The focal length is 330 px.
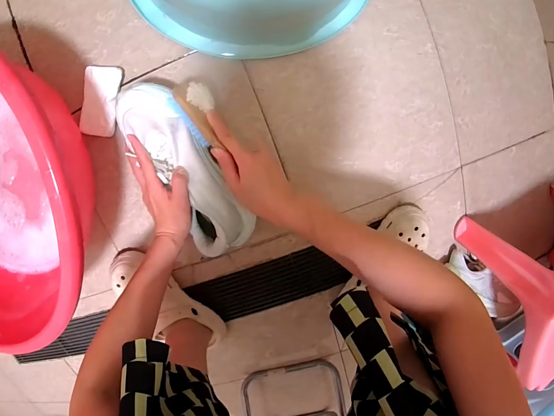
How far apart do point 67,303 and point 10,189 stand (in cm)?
28.6

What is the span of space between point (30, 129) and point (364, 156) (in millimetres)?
456

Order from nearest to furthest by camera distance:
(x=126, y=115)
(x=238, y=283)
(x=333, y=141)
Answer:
(x=126, y=115) < (x=333, y=141) < (x=238, y=283)

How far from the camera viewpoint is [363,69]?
1.524 ft

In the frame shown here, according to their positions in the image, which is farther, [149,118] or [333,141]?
[333,141]

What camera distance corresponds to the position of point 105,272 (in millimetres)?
547

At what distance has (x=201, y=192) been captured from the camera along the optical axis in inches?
16.36

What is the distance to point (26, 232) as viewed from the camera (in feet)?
1.555

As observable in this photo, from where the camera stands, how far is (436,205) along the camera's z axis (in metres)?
0.563

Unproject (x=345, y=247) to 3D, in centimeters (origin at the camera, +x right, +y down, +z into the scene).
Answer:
(7.4, 4.1, 34.7)

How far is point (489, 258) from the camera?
510 millimetres

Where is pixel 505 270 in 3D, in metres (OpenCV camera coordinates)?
(0.406, 0.104, 0.467)

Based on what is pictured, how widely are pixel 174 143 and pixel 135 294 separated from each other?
0.197 meters

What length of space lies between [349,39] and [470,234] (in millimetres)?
410

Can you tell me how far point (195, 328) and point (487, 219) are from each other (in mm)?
606

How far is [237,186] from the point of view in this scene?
40.1 centimetres

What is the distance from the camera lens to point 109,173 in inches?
18.74

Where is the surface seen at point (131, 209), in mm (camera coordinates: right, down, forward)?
(-238, 2, 503)

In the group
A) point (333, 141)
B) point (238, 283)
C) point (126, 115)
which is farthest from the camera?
point (238, 283)

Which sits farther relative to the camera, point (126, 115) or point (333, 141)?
point (333, 141)

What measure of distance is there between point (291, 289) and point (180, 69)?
416 millimetres

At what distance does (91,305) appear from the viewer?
550mm
